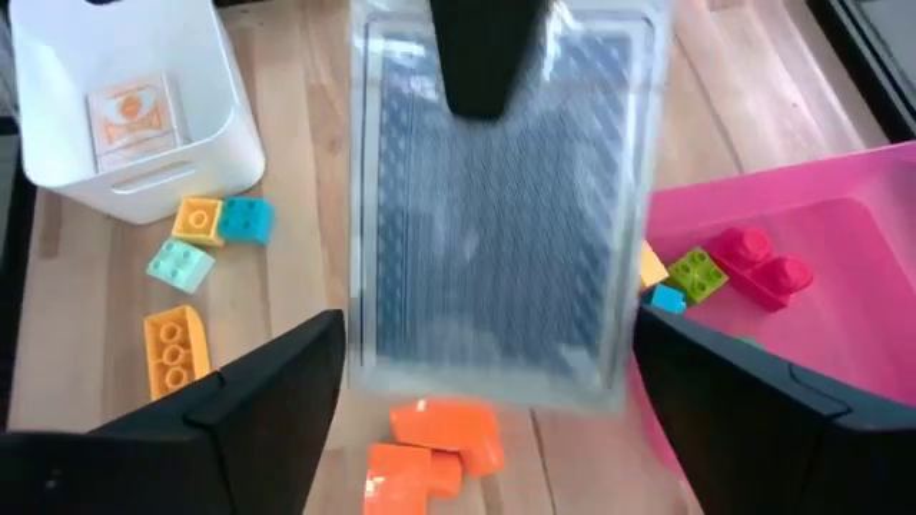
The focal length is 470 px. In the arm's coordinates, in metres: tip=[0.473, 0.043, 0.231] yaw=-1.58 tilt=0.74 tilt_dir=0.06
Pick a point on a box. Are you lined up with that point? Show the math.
Box: at (493, 215)
Spot straight below the gripper: (501, 336)
Error right in the image: about -0.002 m
Error up in the image: about 0.022 m
Image right, in the arm's axes = (cos(yaw), sin(yaw)) = (cos(-1.58), sin(-1.58)) = (-0.009, -1.000)
Image up, in the arm's axes = (-sin(yaw), cos(yaw)) = (1.000, -0.009)
Move = error right * image right + error up * image up = -0.002 * (-0.009, -1.000) + 0.022 * (1.000, -0.009) = (0.022, 0.002) m
Goal = tip + move = (0.473, 0.043) + (0.022, 0.002) = (0.495, 0.045) m
Length of the move = sqrt(0.022^2 + 0.002^2) = 0.022 m
Lined up (within 0.02 m)? 0.022 >= 0.02, so no
